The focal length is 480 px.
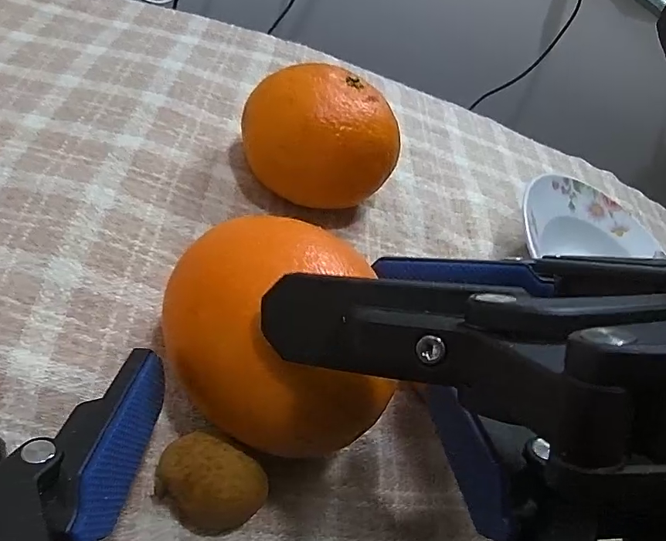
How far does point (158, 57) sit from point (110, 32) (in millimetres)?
42

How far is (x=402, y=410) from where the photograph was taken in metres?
0.17

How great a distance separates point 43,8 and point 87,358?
0.819ft

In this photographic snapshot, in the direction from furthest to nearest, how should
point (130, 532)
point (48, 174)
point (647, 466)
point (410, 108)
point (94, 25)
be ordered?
point (410, 108) > point (94, 25) > point (48, 174) > point (130, 532) > point (647, 466)

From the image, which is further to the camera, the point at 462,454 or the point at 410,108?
the point at 410,108

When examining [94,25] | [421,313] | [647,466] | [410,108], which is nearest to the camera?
[647,466]

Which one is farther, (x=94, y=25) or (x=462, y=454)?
(x=94, y=25)

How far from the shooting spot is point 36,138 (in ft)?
0.58

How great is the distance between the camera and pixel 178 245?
17.8cm

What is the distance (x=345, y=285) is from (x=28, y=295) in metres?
0.11

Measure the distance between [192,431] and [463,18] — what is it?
0.49 m

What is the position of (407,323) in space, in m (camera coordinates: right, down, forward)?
(0.013, 0.009, 0.081)

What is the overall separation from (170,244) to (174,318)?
0.07 meters

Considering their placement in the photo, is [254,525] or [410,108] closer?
[254,525]

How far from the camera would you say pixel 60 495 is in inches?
2.53

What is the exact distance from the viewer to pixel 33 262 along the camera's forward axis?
14.5 centimetres

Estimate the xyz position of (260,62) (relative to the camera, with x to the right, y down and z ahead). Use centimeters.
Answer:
(-4.5, -13.3, 28.2)

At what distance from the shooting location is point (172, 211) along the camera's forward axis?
0.613 ft

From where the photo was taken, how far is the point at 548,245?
26.3 centimetres

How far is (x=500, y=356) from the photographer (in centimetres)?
6.6

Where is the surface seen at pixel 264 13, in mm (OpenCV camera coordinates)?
(-70, -272, 449)

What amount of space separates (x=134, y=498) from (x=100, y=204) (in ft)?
0.37

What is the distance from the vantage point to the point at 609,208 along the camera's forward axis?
0.30 meters
